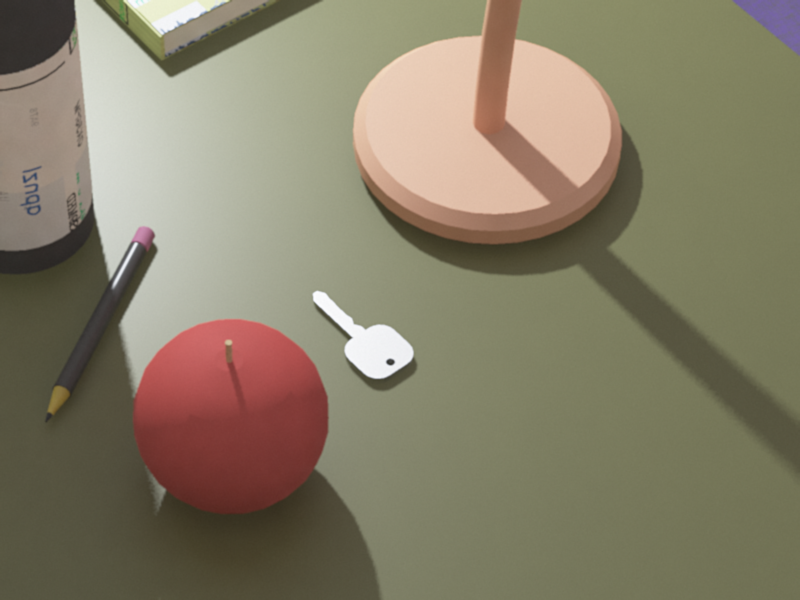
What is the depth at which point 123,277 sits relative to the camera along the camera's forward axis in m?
1.063

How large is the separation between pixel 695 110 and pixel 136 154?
0.798 ft

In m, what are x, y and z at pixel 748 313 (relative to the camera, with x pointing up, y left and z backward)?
(-0.005, -0.142, -1.069)

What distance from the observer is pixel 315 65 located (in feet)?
3.786

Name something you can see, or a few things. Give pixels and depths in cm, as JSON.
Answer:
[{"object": "pen", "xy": [100, 318], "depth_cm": 104.8}]

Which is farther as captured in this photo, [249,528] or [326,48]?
[326,48]

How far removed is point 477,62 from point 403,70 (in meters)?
0.032

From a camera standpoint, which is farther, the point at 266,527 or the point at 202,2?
the point at 202,2

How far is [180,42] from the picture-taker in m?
1.157

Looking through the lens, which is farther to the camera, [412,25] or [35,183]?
[412,25]

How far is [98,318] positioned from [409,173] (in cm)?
14.4

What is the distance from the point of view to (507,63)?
107.5 cm

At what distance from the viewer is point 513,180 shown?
3.571 feet

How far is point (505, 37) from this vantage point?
1.062 m

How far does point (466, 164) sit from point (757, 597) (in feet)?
0.749

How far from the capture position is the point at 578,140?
3.623 feet

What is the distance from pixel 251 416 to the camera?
37.44 inches

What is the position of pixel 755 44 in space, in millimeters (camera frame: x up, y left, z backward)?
(114, -159, -1170)
